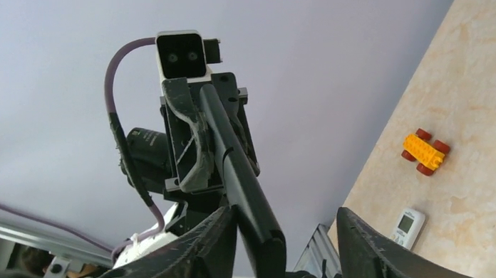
Prompt: State whether the yellow toy at (425, 152) appears left or right of the gripper.
Response: right

Prompt: Forward distance along the tool axis, fingertips to the yellow toy at (425, 152)? I need it in inches.
Response: 11 in

